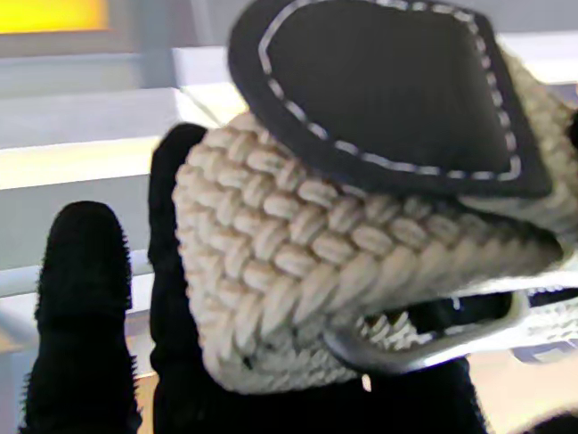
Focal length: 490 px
Give an estimate of the distance between the spot at pixel <256, 205> and the rolled belt at <361, 242>.
0.017m.
Depth reading at the rolled belt at <361, 242>?
0.069m.
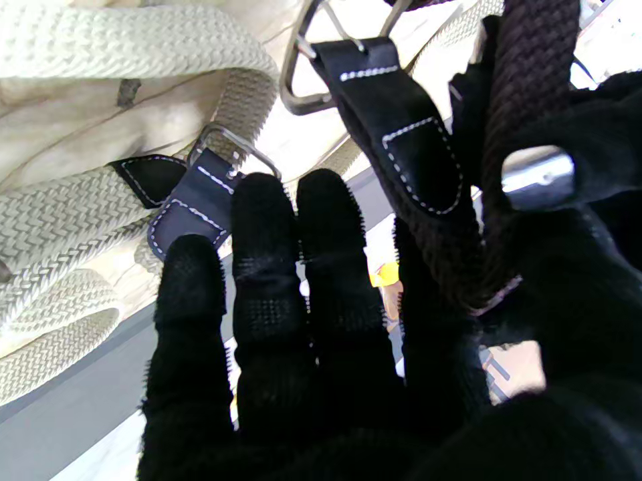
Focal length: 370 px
Give an estimate of the distance between the beige belt at <61, 220> and the spot at pixel <372, 307>.
0.146m.
Depth reading at the spot at pixel <251, 401>?
0.088m.
